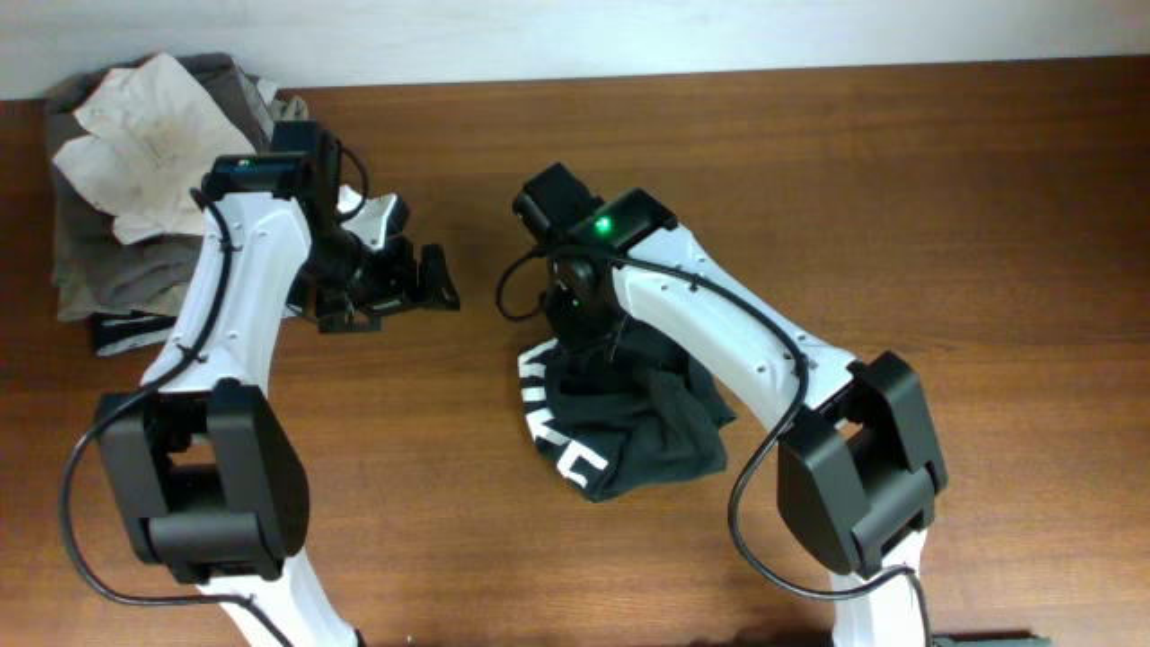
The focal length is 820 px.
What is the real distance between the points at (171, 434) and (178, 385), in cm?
4.4
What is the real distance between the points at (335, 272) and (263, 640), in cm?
30.0
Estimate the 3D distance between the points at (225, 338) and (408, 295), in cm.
25.5
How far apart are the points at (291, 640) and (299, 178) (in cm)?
33.7
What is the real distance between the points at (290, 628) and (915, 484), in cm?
43.6
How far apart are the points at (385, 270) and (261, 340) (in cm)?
24.1
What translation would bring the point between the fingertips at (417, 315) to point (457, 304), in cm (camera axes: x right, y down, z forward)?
4.5, -1.1, -2.7
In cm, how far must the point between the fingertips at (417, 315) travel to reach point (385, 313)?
8.7
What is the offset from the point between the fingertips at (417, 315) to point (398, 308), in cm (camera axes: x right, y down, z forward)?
0.0, -0.6, -9.5
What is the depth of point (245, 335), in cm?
51.2
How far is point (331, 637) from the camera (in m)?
0.649
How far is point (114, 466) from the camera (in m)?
0.471
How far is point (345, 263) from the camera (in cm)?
71.7
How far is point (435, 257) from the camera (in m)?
0.780
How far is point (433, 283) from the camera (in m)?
0.762
